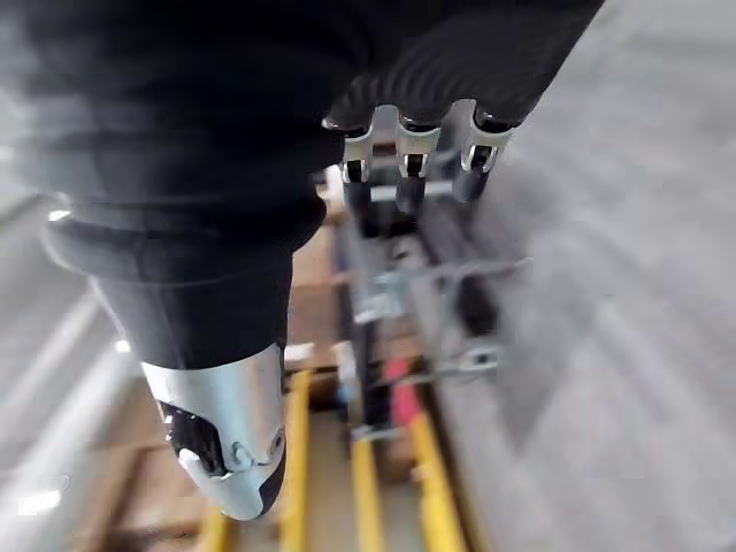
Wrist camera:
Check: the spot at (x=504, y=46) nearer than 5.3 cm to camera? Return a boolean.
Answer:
false
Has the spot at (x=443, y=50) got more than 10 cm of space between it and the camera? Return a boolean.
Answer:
false
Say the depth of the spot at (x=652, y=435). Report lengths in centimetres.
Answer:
79.5 cm
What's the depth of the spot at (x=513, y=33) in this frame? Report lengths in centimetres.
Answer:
6.6 cm
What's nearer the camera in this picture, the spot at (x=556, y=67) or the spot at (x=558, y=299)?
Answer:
the spot at (x=556, y=67)
